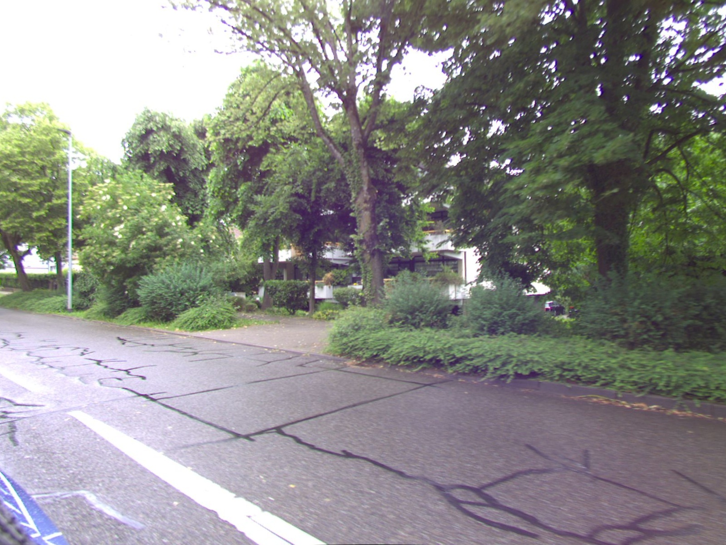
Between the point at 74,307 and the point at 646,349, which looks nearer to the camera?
the point at 646,349

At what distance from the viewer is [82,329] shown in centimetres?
1568

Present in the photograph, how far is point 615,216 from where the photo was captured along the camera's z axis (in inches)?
453

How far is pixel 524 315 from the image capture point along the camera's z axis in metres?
7.97

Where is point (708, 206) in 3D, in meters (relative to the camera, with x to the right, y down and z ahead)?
(12.81, -2.38, 16.44)

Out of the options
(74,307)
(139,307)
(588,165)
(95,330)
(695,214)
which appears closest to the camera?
(588,165)

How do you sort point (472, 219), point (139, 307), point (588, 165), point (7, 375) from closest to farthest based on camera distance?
point (588, 165), point (7, 375), point (472, 219), point (139, 307)

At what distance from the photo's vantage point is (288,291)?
18.9 m

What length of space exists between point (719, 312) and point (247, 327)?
515 inches

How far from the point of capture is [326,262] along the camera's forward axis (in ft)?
63.1

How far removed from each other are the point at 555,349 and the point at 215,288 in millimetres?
13741

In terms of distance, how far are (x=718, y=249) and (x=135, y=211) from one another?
22.3m

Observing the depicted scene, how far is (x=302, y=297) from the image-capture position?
19577 millimetres

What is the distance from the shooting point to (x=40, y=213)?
23900 mm

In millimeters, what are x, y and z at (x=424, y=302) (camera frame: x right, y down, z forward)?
(1288, 602, 9425)

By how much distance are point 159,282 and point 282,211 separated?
4.99 meters

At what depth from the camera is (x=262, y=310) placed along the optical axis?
21.9m

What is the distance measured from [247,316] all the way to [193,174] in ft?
35.3

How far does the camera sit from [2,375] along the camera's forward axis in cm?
727

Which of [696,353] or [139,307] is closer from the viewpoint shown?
[696,353]

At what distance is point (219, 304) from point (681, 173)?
16892mm

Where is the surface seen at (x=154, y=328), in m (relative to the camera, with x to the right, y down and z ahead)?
(-6.93, 1.81, 15.26)

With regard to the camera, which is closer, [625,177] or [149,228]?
[625,177]
